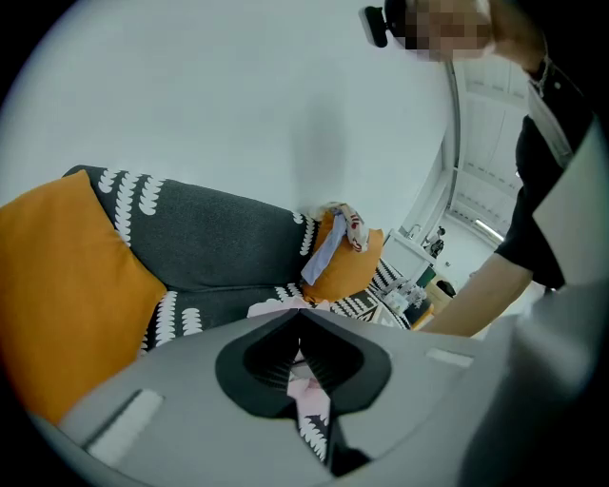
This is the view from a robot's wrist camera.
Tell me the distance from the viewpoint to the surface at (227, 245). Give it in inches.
15.7
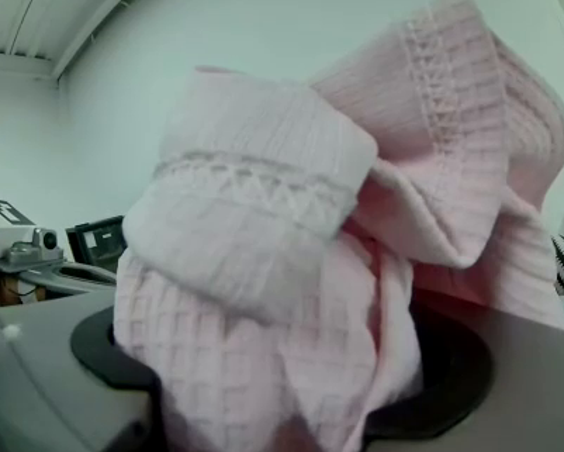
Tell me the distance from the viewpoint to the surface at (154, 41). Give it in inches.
36.9
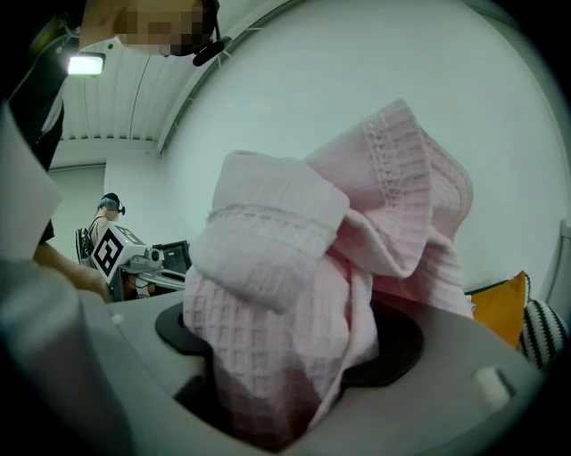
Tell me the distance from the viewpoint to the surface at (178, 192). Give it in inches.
54.9
